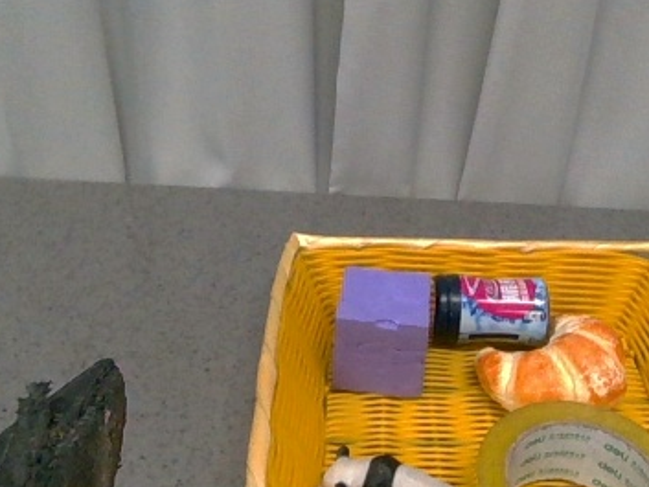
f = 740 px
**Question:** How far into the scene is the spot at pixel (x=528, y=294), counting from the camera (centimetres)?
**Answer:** About 49.2 cm.

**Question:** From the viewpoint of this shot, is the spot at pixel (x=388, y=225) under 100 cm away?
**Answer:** Yes.

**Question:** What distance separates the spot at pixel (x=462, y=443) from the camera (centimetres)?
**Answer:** About 44.6 cm.

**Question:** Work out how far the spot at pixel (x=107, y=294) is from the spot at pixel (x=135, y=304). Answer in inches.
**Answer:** About 1.0 in.

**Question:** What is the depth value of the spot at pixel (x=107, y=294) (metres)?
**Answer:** About 0.566 m.

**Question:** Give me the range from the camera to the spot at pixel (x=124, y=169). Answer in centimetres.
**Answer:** About 71.4 cm.

